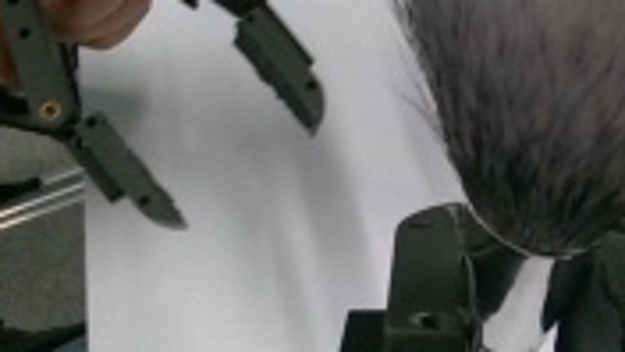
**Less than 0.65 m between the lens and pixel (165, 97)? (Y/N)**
Y.

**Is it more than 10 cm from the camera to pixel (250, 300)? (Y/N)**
Y.

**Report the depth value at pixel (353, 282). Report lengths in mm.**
318 mm.

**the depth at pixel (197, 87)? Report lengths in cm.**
43.3 cm.

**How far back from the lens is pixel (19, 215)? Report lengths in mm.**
1425 mm.

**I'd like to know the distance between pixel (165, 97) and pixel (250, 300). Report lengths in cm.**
15.0 cm.

